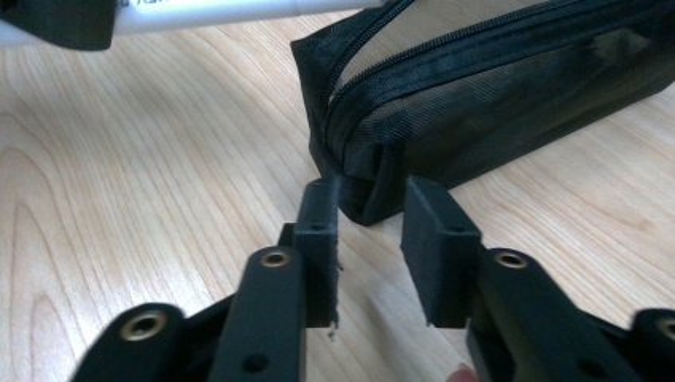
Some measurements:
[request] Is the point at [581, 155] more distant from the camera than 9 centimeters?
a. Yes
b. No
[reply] a
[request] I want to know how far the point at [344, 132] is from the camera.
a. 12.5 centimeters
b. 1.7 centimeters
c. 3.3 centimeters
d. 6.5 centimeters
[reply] a
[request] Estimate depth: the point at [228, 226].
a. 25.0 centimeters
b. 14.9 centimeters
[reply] b
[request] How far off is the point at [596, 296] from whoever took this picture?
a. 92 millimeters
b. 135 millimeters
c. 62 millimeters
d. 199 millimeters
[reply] b
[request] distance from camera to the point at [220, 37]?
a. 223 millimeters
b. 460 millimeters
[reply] a
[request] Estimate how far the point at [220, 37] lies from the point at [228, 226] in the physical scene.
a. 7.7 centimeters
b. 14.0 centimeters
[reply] b
